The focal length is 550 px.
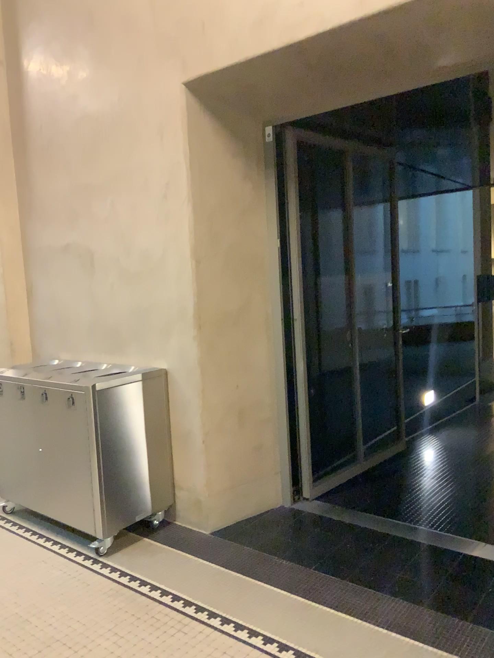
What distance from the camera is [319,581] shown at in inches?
108

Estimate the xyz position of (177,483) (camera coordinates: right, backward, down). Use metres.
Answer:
(-0.44, -3.53, 1.04)

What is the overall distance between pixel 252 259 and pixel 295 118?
94 cm

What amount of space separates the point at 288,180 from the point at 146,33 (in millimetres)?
1214

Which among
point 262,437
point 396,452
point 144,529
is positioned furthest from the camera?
point 396,452

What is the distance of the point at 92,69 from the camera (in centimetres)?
363

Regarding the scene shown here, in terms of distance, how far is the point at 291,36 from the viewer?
8.79 feet

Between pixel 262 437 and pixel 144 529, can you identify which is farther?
pixel 262 437

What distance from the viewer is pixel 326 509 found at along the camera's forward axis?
350 cm

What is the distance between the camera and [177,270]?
10.8ft

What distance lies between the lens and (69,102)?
3.83m

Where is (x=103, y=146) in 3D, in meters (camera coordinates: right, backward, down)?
(-0.96, -3.66, -1.17)

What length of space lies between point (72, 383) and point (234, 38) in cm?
209

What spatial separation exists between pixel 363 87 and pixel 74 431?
2.58 m

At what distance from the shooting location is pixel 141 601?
2.64 metres

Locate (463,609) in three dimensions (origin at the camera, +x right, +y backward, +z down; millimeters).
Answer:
(985, -2484, 1304)

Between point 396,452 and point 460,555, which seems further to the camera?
point 396,452

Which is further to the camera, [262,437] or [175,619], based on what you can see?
[262,437]

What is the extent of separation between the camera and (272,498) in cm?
368

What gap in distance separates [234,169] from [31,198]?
5.89ft

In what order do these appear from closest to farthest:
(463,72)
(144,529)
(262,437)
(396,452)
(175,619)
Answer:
(175,619) < (463,72) < (144,529) < (262,437) < (396,452)

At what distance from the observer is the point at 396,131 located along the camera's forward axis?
14.4ft

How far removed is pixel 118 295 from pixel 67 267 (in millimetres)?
605
